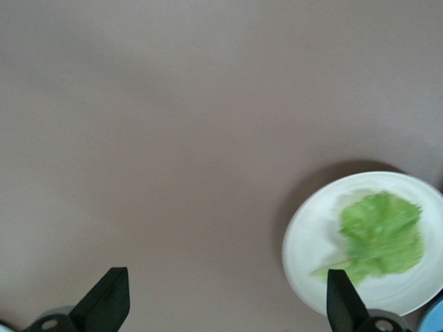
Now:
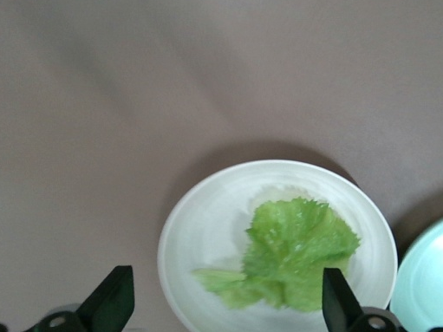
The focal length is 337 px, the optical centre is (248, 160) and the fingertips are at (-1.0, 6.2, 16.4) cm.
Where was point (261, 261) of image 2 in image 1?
[357, 248]
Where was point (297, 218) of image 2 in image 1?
[371, 210]
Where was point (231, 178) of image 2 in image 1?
[315, 201]
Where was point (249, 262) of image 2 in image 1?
[350, 252]
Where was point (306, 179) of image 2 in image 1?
[366, 181]
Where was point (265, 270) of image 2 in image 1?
[362, 254]
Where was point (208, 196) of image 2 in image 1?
[304, 219]
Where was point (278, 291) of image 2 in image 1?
[377, 265]
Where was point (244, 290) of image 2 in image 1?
[353, 273]
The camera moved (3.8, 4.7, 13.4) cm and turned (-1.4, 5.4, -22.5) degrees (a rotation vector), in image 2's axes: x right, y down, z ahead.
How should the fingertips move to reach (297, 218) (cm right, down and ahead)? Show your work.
Match in image 1: (371, 210)
Lens distortion: small
Corrected for the turn = (371, 210) rotated by (1.4, -5.4, 22.5) degrees = (311, 236)
Shift in y = 236 - 218 = 18 px
Pixels from centre = 236 - 160 = 76 px
Depth = (focal length × move down - pixels from centre × move ahead) / shift = (337 × 4.7 - 76 × 13.4) / 18 = (1583.9 - 1018.4) / 18 = 565.5 / 18 = 31.4 cm
Right of the camera = (x - centre x) × depth / focal length = (297 - 248) × 31.4 / 337 = 4.6 cm
Down from the camera = (y - centre y) × depth / focal length = (218 - 160) × 31.4 / 337 = 5.4 cm
From the fingertips = (right, down, depth) - fingertips = (4.6, 5.4, 31.4) - (-1.0, 6.2, 16.4) = (5.6, -0.8, 15.0) cm
Would the fingertips close on that exact spot? no
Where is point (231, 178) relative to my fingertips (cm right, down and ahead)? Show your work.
Match in image 1: (315, 201)
Lens distortion: small
Corrected for the turn = (315, 201) rotated by (1.4, -5.4, 22.5) degrees = (264, 208)
Shift in x = 264 - 231 = 33 px
Pixels from centre = 264 - 248 = 16 px
Depth = (focal length × move right - pixels from centre × move ahead) / shift = (337 × 3.8 - 16 × 13.4) / 33 = (1280.6 - 214.4) / 33 = 1066.2 / 33 = 32.3 cm
Right of the camera = (x - centre x) × depth / focal length = (231 - 248) × 32.3 / 337 = -1.6 cm
Down from the camera = (y - centre y) × depth / focal length = (178 - 160) × 32.3 / 337 = 1.7 cm
From the fingertips = (right, down, depth) - fingertips = (-1.6, 1.7, 32.3) - (-1.0, 6.2, 16.4) = (-0.6, -4.5, 15.9) cm
Would the fingertips close on that exact spot? no
